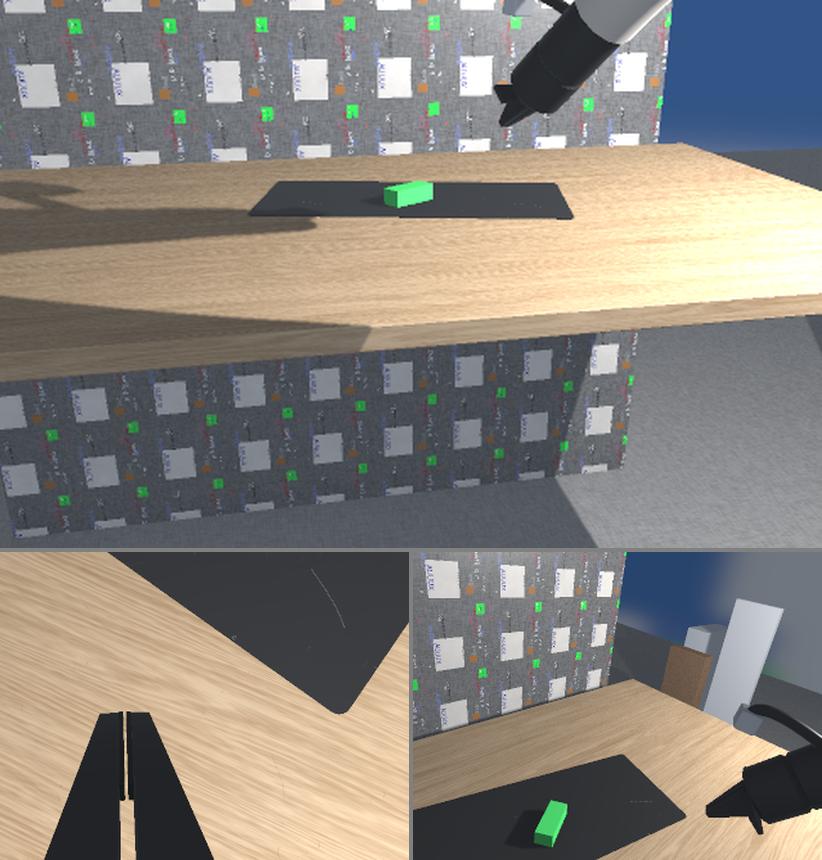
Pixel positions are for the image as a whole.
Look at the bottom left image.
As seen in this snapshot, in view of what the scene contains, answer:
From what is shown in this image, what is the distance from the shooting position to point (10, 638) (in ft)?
0.854

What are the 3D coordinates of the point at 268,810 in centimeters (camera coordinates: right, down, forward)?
(4.2, 7.1, 27.9)

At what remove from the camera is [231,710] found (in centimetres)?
28.2

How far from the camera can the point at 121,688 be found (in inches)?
10.65

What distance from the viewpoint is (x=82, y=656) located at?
268 millimetres

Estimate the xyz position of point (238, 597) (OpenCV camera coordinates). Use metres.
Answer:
(0.025, -0.083, 0.289)

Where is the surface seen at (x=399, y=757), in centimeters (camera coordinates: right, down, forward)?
(13.3, 3.4, 29.7)

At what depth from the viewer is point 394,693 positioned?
0.301m

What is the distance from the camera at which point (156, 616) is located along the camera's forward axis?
0.279m

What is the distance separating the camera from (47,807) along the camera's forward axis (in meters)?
0.255

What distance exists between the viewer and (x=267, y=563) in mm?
295

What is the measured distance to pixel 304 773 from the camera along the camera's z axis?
28.6 centimetres

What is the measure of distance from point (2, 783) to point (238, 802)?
16.7cm
